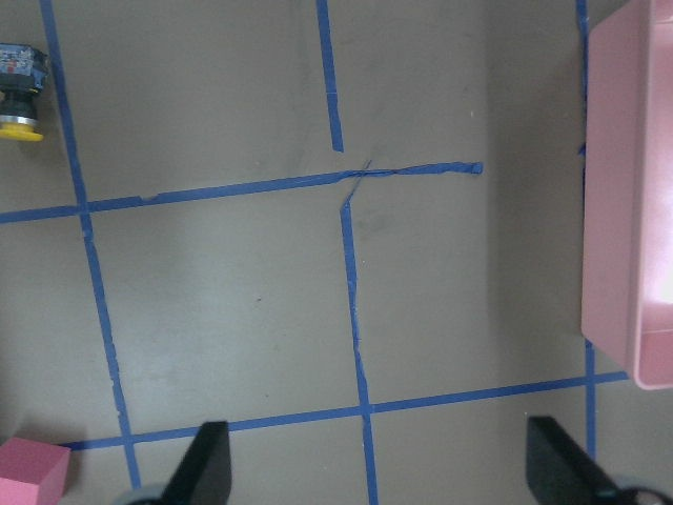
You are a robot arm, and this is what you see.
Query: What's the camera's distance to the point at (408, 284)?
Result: It's 48.0 centimetres away.
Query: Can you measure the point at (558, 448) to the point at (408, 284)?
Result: It comes to 35.7 centimetres.
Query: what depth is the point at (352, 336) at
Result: Close to 48.7 centimetres.
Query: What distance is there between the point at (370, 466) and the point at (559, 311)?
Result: Roughly 25.1 centimetres in a straight line.
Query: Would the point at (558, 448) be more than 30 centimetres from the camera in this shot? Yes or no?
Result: no
